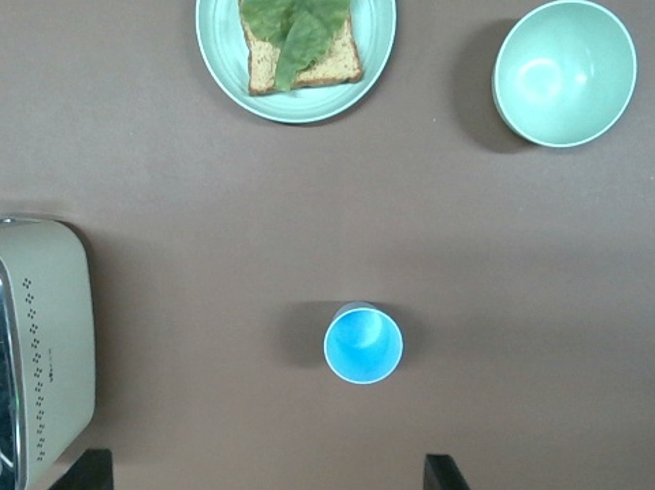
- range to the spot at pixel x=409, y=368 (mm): 605
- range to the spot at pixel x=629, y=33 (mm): 580
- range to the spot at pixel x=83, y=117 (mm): 565
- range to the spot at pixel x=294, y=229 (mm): 585
